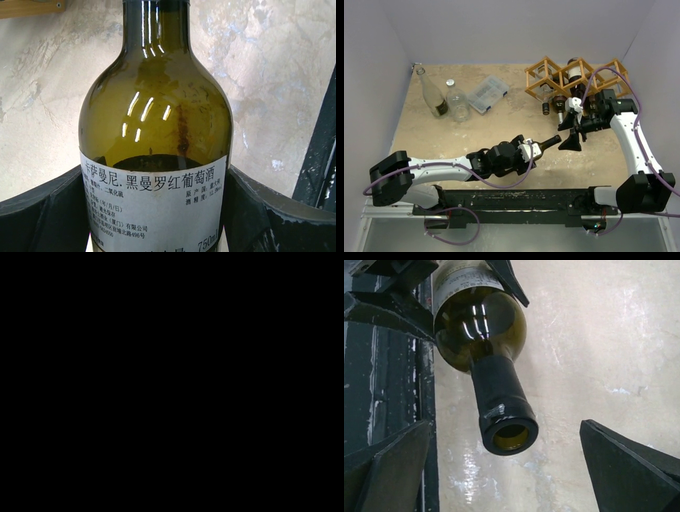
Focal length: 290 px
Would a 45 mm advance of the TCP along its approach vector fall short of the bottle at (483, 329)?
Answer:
Yes.
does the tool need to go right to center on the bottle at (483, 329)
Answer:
No.
